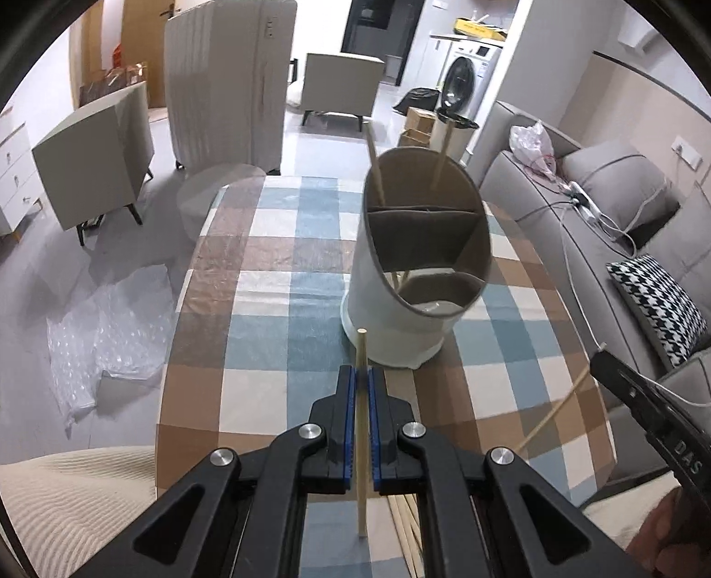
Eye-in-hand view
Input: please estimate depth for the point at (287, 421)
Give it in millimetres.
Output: The camera is 229 mm from the point at (287, 421).
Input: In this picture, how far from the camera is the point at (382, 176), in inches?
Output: Depth: 7.9 in.
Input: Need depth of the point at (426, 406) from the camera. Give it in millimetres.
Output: Roughly 260 mm.
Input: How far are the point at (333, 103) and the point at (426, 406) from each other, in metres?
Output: They're about 1.658 m apart.
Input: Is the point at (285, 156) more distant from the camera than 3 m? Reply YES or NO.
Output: NO.
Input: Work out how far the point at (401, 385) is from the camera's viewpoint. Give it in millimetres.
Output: The point at (401, 385) sits about 270 mm away.
